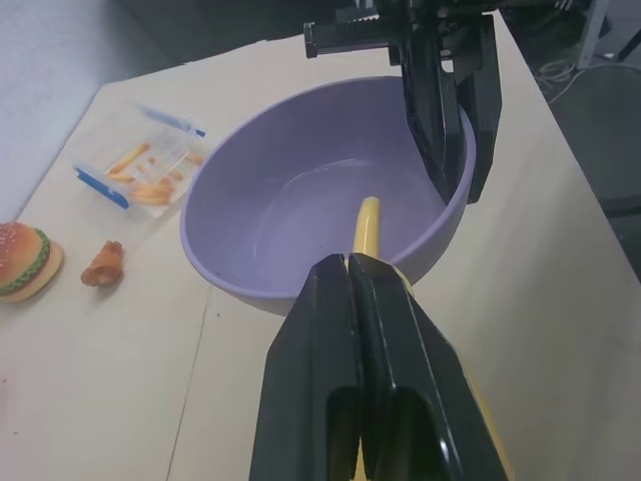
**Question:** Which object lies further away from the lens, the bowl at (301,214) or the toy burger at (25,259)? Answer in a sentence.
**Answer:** Given the bowl at (301,214) and the toy burger at (25,259), the farther one from the lens is the toy burger.

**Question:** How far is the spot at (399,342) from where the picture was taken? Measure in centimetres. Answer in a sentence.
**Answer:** The range from the camera to the spot at (399,342) is 6.1 cm.

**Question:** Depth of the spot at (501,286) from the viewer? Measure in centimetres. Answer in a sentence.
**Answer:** The distance between the lens and the spot at (501,286) is 29.4 cm.

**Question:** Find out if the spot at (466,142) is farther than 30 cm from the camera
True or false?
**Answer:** false

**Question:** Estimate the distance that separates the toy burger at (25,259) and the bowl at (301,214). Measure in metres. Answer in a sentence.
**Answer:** The segment joining the toy burger at (25,259) and the bowl at (301,214) has a length of 0.398 m.

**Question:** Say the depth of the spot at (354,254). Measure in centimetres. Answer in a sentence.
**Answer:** Looking through the camera, the spot at (354,254) is about 9.0 cm away.

